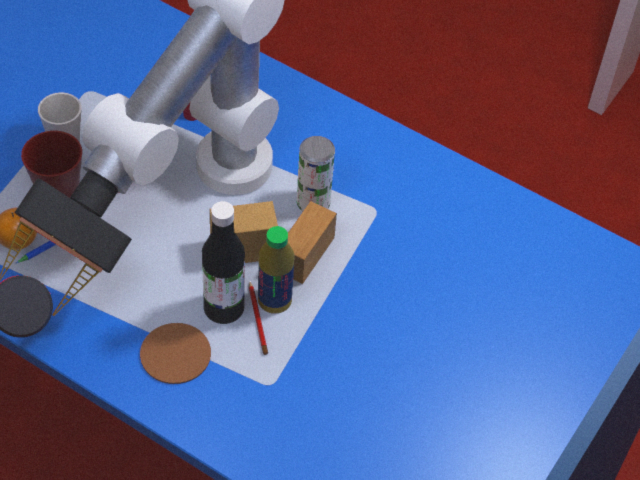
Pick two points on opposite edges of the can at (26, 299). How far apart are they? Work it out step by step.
Physical size ≈ 8.2 cm
Endpoints: (26, 276), (26, 336)
Apparent size = 336 - 276 = 60 px
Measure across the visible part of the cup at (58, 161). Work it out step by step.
Physical size ≈ 9.8 cm
Endpoints: (23, 147), (80, 170)
Apparent size = sqrt((80 - 23)^2 + (170 - 147)^2) = 61 px
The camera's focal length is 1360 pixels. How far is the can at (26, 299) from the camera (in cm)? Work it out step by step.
Distance = focal length * physical size / apparent size = 1360 * 8.2 / 60 = 185.9 cm
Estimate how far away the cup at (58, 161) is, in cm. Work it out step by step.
Distance = focal length * physical size / apparent size = 1360 * 9.8 / 61 = 218.5 cm
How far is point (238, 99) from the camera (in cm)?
199.6
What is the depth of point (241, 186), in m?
2.12
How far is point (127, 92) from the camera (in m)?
2.26
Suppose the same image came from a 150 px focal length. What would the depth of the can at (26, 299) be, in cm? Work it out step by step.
Distance = focal length * physical size / apparent size = 150 * 8.2 / 60 = 20.5 cm
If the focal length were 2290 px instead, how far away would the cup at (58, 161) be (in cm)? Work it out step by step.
Distance = focal length * physical size / apparent size = 2290 * 9.8 / 61 = 367.9 cm
